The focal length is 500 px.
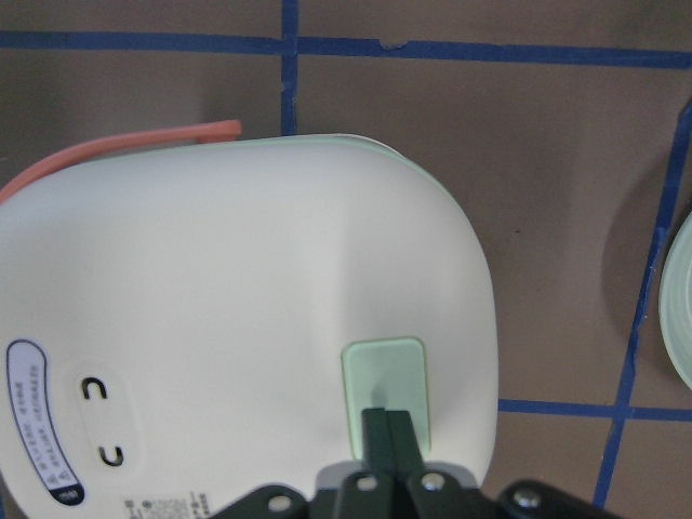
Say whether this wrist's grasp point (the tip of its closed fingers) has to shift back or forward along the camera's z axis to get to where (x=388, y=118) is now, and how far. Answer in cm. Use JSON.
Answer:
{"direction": "forward", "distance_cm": 15.2}

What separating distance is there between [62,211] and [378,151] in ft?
0.329

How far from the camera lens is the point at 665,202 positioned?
1.045 feet

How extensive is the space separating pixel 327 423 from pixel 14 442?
0.106 meters

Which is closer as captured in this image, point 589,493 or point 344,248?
point 344,248

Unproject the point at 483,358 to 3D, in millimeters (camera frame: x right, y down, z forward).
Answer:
(43, 34, 164)

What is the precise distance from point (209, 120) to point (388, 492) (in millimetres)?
268

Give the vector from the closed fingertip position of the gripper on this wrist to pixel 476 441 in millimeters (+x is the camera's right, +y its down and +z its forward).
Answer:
(31, 3, 9)

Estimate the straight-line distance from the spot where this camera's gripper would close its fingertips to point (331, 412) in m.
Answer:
0.020

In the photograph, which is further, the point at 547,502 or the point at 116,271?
the point at 116,271

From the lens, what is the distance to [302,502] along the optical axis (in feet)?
0.349

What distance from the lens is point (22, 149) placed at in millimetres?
329

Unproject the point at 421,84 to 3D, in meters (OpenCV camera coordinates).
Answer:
(0.042, -0.105, 0.306)

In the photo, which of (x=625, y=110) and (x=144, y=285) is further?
(x=625, y=110)

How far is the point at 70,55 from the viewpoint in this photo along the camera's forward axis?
12.21 inches

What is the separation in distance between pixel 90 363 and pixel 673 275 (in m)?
0.323

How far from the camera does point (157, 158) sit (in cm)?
16.2

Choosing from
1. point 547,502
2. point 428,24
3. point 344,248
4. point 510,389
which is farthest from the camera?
point 510,389

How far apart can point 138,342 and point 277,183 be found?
6.6 cm

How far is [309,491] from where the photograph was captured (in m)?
0.167

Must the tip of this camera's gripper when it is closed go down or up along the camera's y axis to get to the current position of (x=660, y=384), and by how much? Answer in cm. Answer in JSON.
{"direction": "down", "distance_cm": 3.1}

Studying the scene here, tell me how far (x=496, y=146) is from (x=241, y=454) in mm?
238

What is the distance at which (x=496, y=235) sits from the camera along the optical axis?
0.330m

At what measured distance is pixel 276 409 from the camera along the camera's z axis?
16.0 cm

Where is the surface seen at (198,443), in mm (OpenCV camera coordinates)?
(-51, 62, 164)

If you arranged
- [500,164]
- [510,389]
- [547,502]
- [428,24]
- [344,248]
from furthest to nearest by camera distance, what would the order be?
[510,389], [500,164], [428,24], [344,248], [547,502]

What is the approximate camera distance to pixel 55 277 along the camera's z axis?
0.154 meters
